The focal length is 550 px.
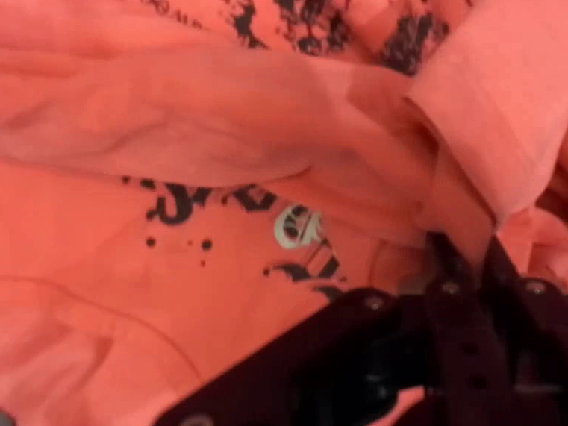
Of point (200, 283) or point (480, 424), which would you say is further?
point (200, 283)

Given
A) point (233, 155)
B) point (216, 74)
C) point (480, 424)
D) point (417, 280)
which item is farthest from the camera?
point (417, 280)

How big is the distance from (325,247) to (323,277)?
15mm

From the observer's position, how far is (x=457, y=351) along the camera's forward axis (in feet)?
0.310

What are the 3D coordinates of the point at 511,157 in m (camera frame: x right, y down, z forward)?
(0.060, -0.015, 0.137)

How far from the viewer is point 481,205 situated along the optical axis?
144 mm

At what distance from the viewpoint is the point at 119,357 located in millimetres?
263

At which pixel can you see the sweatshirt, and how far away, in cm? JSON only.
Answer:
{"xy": [65, 215], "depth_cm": 24.4}

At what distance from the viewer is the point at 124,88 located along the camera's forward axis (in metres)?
0.195

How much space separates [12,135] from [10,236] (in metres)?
0.056

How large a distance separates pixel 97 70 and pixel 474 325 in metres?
0.158

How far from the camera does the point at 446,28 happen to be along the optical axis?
195mm

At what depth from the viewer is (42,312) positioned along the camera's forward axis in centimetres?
25.8

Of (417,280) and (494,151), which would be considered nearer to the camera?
(494,151)

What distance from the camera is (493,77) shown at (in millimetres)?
138

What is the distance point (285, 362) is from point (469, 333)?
35mm

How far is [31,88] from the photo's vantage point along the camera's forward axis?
204 millimetres

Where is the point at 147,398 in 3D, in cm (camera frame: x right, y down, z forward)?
(-6.3, 8.7, 27.1)
